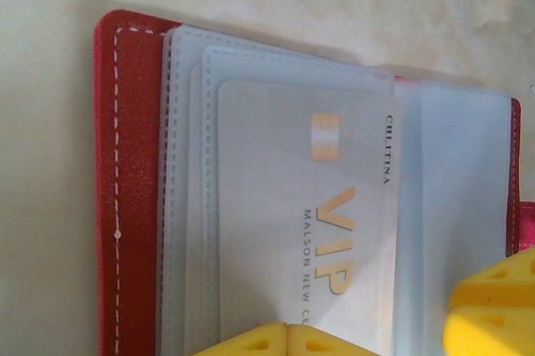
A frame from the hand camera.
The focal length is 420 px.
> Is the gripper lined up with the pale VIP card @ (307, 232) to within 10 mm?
no
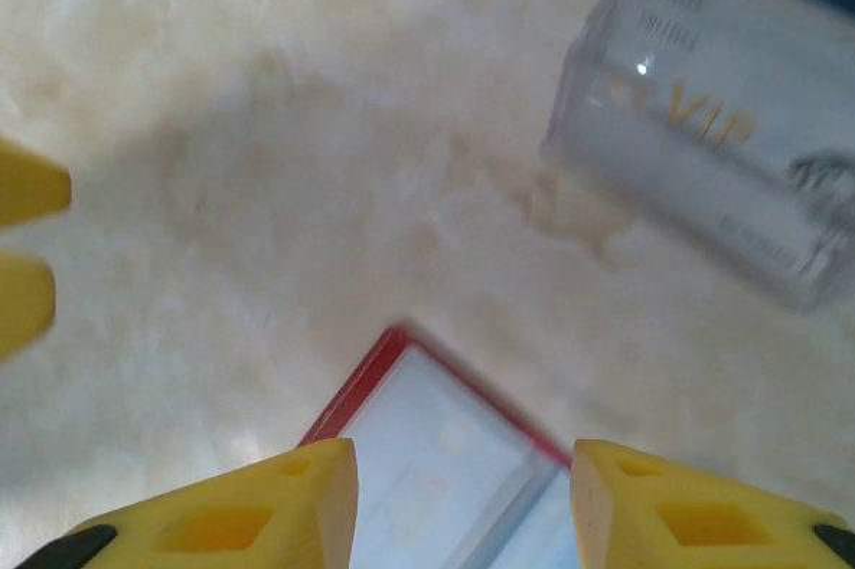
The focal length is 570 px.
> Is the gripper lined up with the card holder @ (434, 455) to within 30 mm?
no
